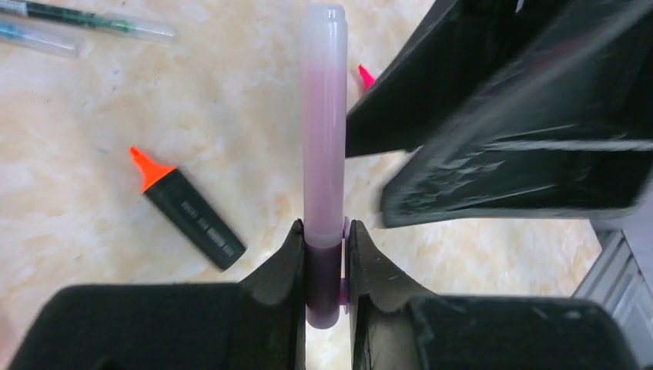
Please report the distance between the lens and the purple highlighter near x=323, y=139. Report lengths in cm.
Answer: 10.4
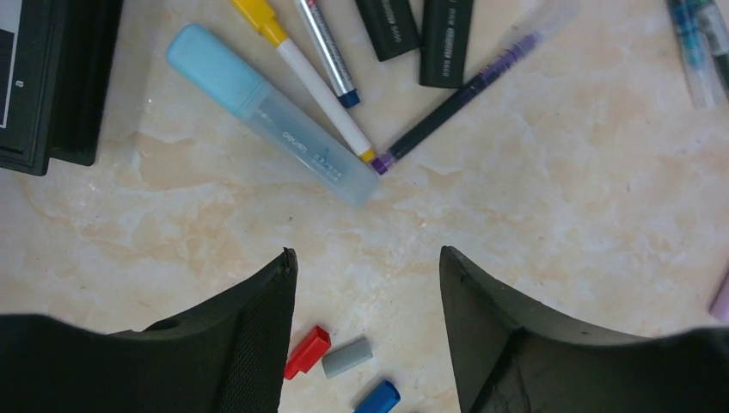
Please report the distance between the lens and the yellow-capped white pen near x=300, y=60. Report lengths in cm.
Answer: 18.2
